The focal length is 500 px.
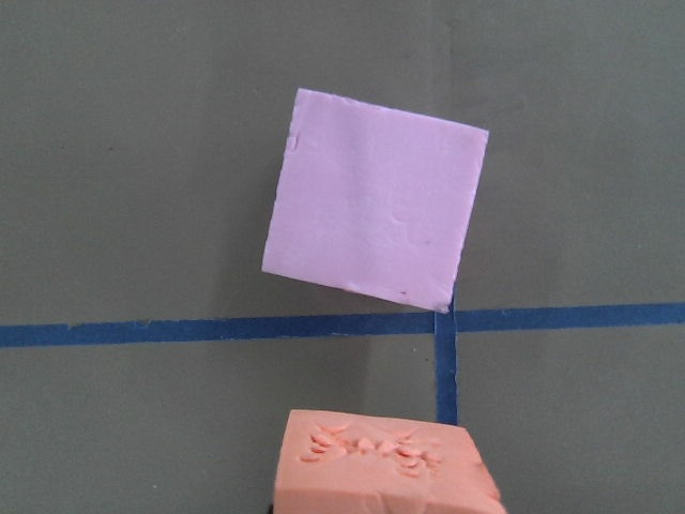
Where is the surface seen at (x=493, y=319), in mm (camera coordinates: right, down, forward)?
(67, 27, 222)

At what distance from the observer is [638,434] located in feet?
0.745

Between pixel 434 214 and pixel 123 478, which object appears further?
pixel 123 478

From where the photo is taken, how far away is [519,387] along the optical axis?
8.85 inches

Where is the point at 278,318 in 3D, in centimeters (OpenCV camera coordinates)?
(-2.8, 2.6, 22.1)

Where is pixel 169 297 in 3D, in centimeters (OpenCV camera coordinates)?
(-7.6, 1.6, 22.0)

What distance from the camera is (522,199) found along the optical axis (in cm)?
21.8

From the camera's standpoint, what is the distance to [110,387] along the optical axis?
222 mm

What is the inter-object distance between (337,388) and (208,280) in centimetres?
7.5

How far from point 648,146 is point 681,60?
0.039 metres

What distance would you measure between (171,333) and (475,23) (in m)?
0.188

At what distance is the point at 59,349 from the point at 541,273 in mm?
216

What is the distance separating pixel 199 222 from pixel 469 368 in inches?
5.36

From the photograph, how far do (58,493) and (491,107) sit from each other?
26.0 cm

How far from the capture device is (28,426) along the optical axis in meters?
0.223

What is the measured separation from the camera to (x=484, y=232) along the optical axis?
21.9 cm

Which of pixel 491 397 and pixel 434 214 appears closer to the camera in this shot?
pixel 434 214

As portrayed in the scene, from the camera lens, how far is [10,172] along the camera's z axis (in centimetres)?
21.5

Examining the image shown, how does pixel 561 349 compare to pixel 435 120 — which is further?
pixel 561 349

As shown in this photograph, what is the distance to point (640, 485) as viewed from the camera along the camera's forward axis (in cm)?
22.9

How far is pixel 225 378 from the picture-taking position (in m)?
0.223
